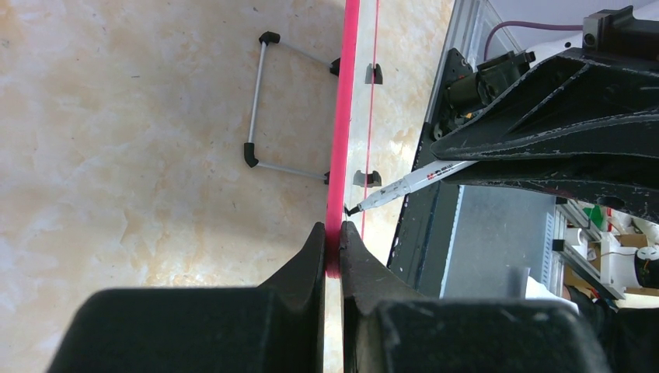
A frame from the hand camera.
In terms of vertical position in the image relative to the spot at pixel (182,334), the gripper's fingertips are further up.
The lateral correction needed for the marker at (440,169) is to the right.
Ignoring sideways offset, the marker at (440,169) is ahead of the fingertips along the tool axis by 4 cm.
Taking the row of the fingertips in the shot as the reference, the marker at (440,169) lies above it.
